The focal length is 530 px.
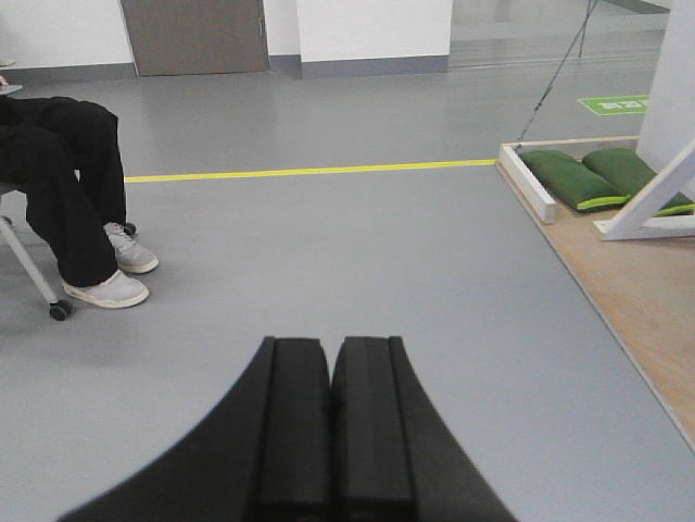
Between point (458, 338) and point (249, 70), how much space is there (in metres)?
2.913

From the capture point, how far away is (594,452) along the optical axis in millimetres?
1100

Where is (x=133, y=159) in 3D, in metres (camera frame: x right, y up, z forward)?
(-0.956, 0.371, 2.555)

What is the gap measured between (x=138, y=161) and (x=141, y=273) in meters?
0.964

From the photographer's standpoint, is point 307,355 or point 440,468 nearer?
point 440,468

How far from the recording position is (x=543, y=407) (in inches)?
47.45

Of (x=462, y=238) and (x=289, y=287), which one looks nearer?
(x=289, y=287)

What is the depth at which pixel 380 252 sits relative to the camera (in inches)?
69.48

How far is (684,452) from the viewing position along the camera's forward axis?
1086 mm

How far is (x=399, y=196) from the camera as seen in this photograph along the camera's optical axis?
209.9 cm

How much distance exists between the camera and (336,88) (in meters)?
3.337

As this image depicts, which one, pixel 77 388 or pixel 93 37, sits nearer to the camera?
pixel 77 388

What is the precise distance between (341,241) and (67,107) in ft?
3.001

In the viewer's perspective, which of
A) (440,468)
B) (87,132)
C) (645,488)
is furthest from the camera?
(87,132)

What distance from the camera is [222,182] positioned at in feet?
7.525

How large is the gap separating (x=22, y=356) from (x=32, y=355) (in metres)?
0.025

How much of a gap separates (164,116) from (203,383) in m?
2.126

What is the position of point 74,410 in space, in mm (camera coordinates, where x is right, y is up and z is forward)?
(-609, -405, 1265)

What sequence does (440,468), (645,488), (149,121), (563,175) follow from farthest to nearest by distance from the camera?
1. (149,121)
2. (563,175)
3. (645,488)
4. (440,468)

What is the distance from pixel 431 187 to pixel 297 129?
92.8 centimetres

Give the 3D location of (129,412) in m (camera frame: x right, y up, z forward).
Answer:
(-0.474, -0.405, 1.250)

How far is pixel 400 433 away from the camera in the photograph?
10.5 centimetres

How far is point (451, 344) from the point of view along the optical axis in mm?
1391
